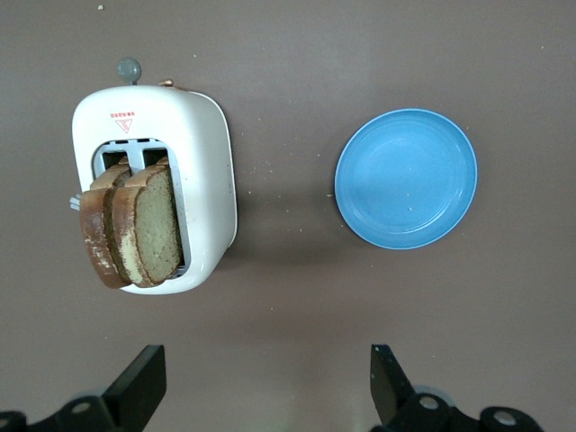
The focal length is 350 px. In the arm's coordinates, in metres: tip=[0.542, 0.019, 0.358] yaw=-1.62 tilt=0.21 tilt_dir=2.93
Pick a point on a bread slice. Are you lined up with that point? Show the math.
Bread slice: pixel (147, 233)
Where the gripper would land: (292, 189)
Error right in the image ~ -0.124 m
Error up in the image ~ 0.007 m (measured parallel to the ground, though from here the point appears below the landing spot)
Image right, in the arm's axes = (cos(yaw), sin(yaw)) = (cos(-1.62), sin(-1.62)) = (-0.049, -0.999)
Image up, in the arm's axes = (-sin(yaw), cos(yaw)) = (0.999, -0.049)
Move = error right * image right + error up * image up = -0.124 * (-0.049, -0.999) + 0.007 * (0.999, -0.049) = (0.013, 0.124) m
Target = tip + move = (0.542, 0.019) + (0.013, 0.124) = (0.555, 0.143) m
Length of the move = sqrt(0.013**2 + 0.124**2) = 0.125 m
Lined up (within 0.02 m)? 0.125 >= 0.02, so no
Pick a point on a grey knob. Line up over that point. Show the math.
Grey knob: pixel (129, 67)
Where the gripper would land: (292, 189)
Error right in the image ~ -0.153 m
Error up in the image ~ 0.154 m
Image right, in the arm's axes = (cos(yaw), sin(yaw)) = (cos(-1.62), sin(-1.62)) = (-0.049, -0.999)
Image up, in the arm's axes = (-sin(yaw), cos(yaw)) = (0.999, -0.049)
Move = error right * image right + error up * image up = -0.153 * (-0.049, -0.999) + 0.154 * (0.999, -0.049) = (0.161, 0.145) m
Target = tip + move = (0.542, 0.019) + (0.161, 0.145) = (0.703, 0.164) m
Length of the move = sqrt(0.161**2 + 0.145**2) = 0.217 m
Lined up before moving (within 0.02 m)? 0.217 >= 0.02, so no
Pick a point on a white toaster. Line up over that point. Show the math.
White toaster: pixel (145, 123)
Where the gripper would land: (292, 189)
Error right in the image ~ -0.136 m
Error up in the image ~ 0.100 m
Image right, in the arm's axes = (cos(yaw), sin(yaw)) = (cos(-1.62), sin(-1.62)) = (-0.049, -0.999)
Image up, in the arm's axes = (-sin(yaw), cos(yaw)) = (0.999, -0.049)
Move = error right * image right + error up * image up = -0.136 * (-0.049, -0.999) + 0.100 * (0.999, -0.049) = (0.107, 0.131) m
Target = tip + move = (0.542, 0.019) + (0.107, 0.131) = (0.649, 0.150) m
Length of the move = sqrt(0.107**2 + 0.131**2) = 0.169 m
Lined up before moving (within 0.02 m)? 0.169 >= 0.02, so no
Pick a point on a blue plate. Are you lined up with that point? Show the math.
Blue plate: pixel (407, 171)
Where the gripper would land: (292, 189)
Error right in the image ~ 0.165 m
Error up in the image ~ 0.025 m
Image right, in the arm's axes = (cos(yaw), sin(yaw)) = (cos(-1.62), sin(-1.62)) = (-0.049, -0.999)
Image up, in the arm's axes = (-sin(yaw), cos(yaw)) = (0.999, -0.049)
Move = error right * image right + error up * image up = 0.165 * (-0.049, -0.999) + 0.025 * (0.999, -0.049) = (0.017, -0.166) m
Target = tip + move = (0.542, 0.019) + (0.017, -0.166) = (0.559, -0.147) m
Length of the move = sqrt(0.017**2 + (-0.166)**2) = 0.167 m
Lined up (within 0.02 m)? 0.167 >= 0.02, so no
